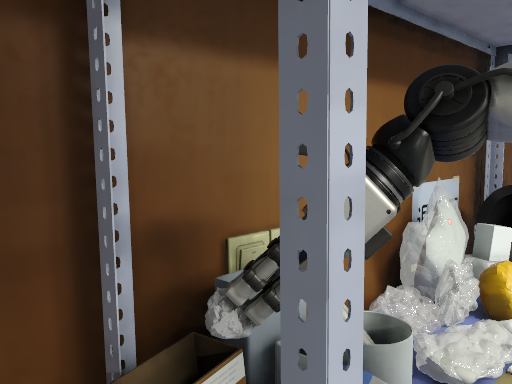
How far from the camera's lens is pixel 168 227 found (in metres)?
0.550

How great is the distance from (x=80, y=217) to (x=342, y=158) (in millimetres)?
345

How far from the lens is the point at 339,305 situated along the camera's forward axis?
0.239 m

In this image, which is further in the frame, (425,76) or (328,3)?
(425,76)

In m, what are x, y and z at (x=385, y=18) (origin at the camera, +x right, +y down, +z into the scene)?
(0.269, -0.361, 0.875)

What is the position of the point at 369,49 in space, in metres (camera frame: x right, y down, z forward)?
(0.227, -0.285, 0.842)

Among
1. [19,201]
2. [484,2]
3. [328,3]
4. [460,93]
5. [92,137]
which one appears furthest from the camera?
[484,2]

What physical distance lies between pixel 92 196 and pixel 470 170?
3.720ft

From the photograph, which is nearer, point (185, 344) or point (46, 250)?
point (46, 250)

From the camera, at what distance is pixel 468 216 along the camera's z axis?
1.267 meters

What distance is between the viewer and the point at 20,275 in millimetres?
432

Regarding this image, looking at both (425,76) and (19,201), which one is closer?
(425,76)

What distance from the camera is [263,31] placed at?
25.26 inches

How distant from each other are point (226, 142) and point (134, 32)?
0.620 feet

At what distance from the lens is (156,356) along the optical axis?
1.463 ft

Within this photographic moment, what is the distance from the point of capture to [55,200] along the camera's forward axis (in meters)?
0.451

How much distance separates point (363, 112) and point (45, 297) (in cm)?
38.9

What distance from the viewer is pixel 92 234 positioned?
1.578 ft

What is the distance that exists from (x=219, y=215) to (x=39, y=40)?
30.9cm

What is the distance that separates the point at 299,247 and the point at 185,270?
0.359 meters

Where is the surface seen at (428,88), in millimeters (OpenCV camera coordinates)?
(156, -94, 381)

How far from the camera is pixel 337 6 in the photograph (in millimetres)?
219

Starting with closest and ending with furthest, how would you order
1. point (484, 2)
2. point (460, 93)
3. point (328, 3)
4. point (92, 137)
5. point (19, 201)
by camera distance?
point (328, 3) → point (460, 93) → point (19, 201) → point (92, 137) → point (484, 2)
